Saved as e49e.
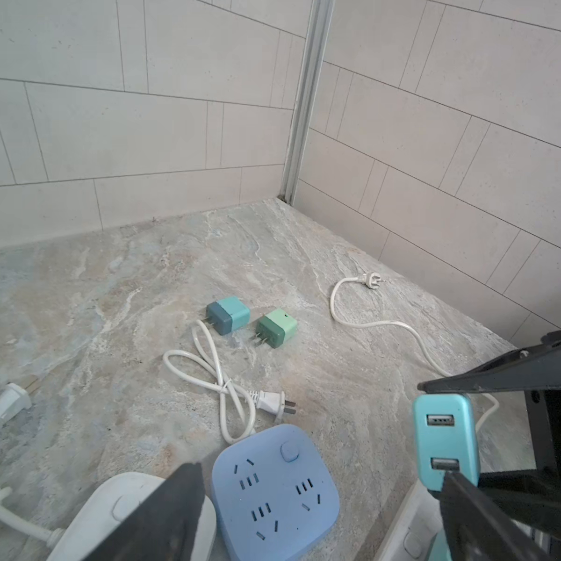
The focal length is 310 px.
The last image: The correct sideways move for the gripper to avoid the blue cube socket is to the left.
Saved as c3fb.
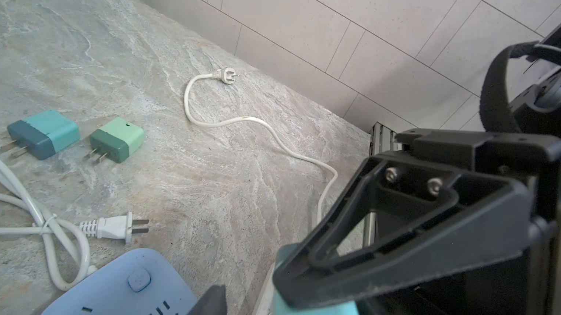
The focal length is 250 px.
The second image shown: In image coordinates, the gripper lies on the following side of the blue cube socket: right.
